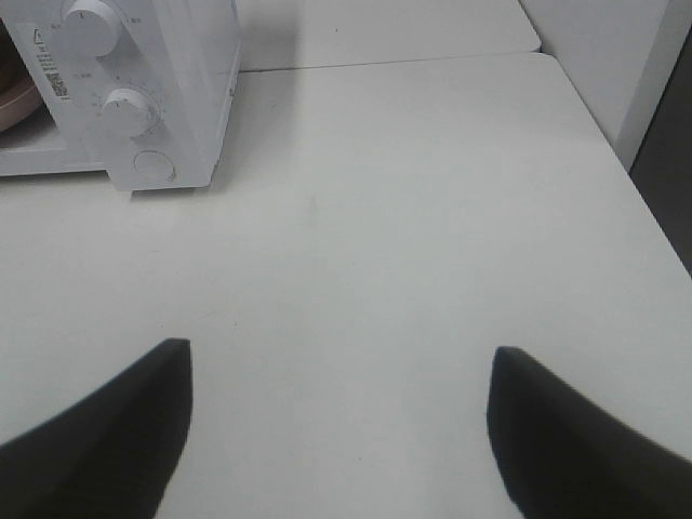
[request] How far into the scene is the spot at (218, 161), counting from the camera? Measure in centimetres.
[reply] 58.1 cm
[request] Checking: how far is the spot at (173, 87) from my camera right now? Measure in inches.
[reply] 17.8 in
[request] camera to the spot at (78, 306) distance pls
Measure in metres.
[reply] 0.456 m
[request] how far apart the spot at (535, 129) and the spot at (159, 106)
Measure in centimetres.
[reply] 38.4 cm
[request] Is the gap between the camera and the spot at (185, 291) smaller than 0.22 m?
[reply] no
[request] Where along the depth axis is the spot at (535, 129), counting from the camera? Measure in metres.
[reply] 0.586 m
